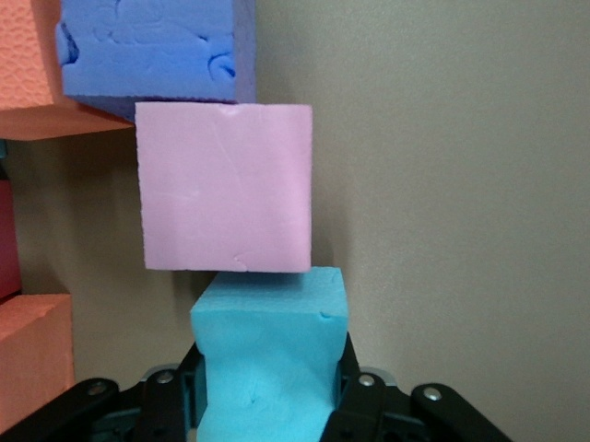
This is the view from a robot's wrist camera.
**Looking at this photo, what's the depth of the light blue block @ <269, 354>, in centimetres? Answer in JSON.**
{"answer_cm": 12.5}

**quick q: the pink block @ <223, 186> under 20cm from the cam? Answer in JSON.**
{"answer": true}

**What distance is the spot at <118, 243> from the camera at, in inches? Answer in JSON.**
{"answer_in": 7.4}

